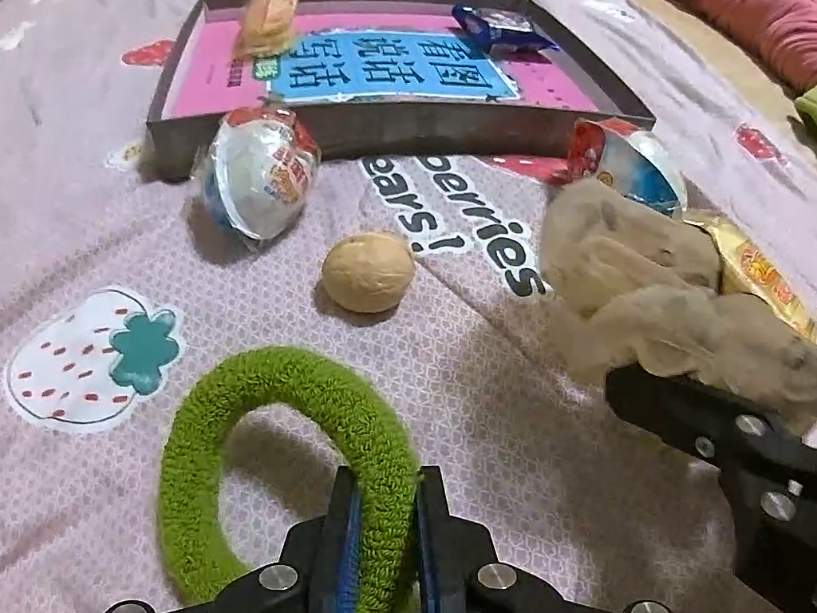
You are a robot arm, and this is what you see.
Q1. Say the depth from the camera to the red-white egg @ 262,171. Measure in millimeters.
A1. 181 mm

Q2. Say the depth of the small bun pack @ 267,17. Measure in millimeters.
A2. 296 mm

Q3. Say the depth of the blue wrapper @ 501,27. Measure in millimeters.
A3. 320 mm

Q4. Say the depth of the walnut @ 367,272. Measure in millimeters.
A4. 174 mm

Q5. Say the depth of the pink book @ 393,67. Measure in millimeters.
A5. 305 mm

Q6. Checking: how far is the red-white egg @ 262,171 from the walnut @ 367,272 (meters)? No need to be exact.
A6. 0.06 m

